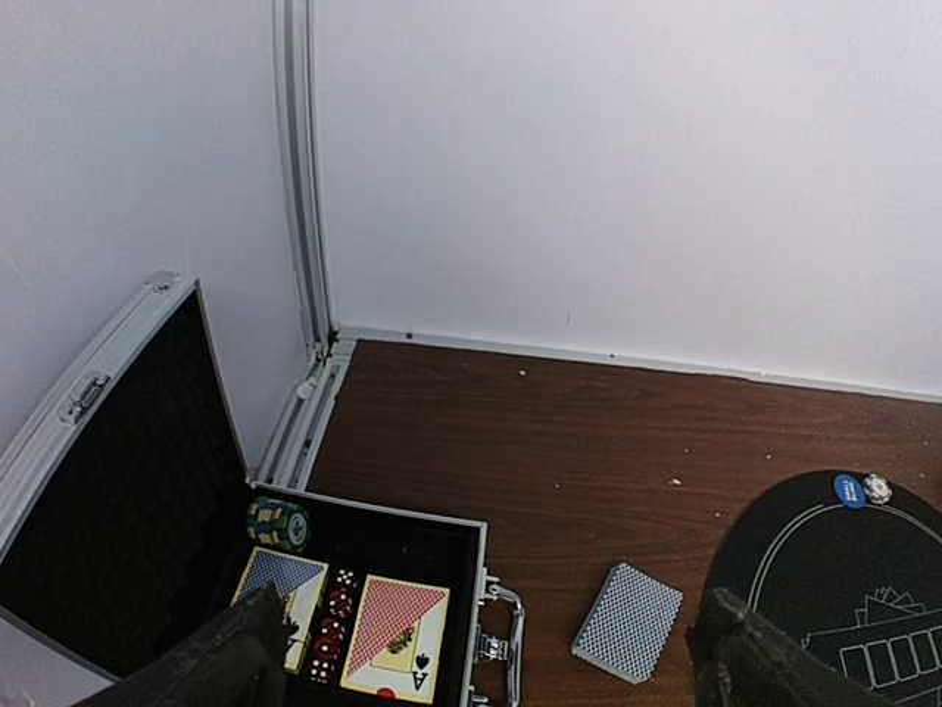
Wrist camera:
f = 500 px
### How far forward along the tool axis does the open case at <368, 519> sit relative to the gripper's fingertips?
Approximately 23.6 cm

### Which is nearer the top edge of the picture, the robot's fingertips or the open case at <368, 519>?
The open case at <368, 519>

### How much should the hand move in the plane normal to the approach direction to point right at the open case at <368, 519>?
9.7 cm left, 18.4 cm down

